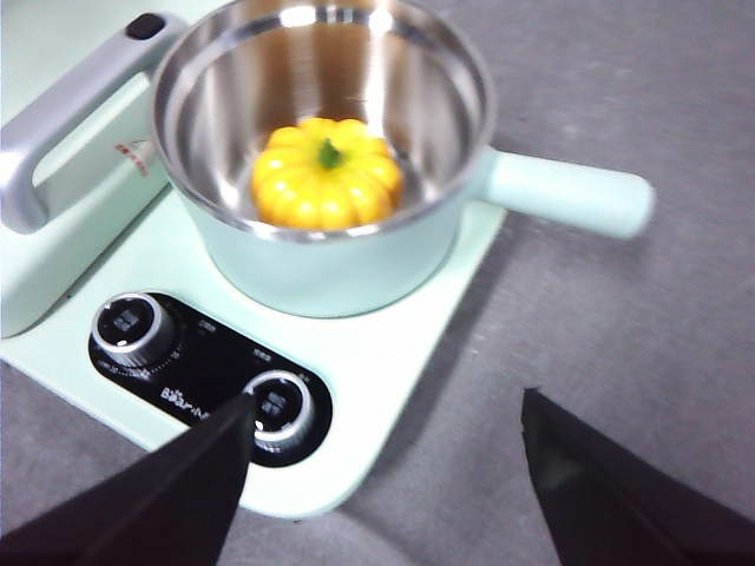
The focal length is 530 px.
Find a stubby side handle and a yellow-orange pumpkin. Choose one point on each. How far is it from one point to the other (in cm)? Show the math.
Stubby side handle: at (572, 195), depth ~ 25.9 cm
Yellow-orange pumpkin: at (327, 175), depth ~ 26.8 cm
Gap across the image ~ 12.1 cm
Depth gap = 26.8 - 25.9 = 0.9 cm
Straight-line distance = sqrt(gap across the image**2 + depth gap**2) = sqrt(12.1**2 + 0.9**2) = 12.1 cm
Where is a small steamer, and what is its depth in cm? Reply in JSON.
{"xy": [354, 254], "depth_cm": 22.8}
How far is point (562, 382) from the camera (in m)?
0.335
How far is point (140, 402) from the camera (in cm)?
26.2
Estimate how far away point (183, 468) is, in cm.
8.7
